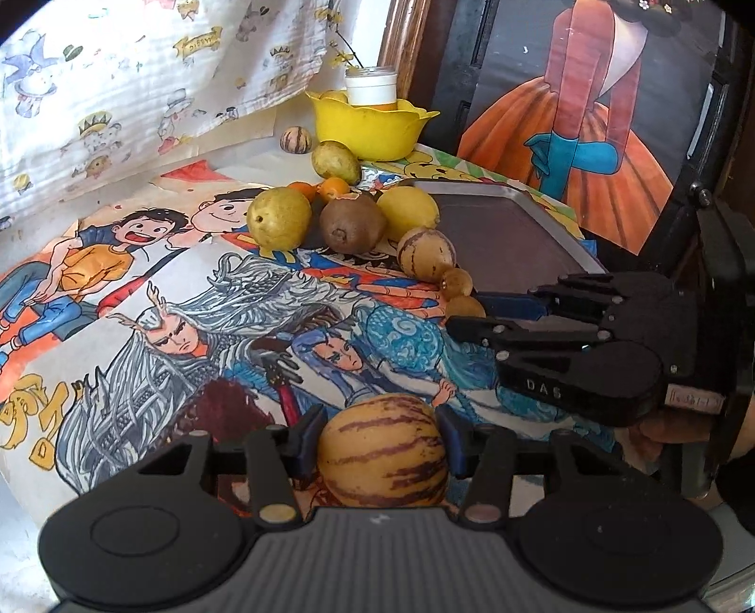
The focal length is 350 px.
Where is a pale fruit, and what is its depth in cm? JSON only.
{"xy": [279, 216], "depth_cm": 24.8}
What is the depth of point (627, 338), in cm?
14.4
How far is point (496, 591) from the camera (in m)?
0.037
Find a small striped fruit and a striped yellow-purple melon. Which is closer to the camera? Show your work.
Small striped fruit: at (425, 254), depth ~ 27.3 cm
Striped yellow-purple melon: at (297, 139), depth ~ 48.7 cm
Compare the depths: 27.3 < 48.7
Answer: small striped fruit
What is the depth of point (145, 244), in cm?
25.5
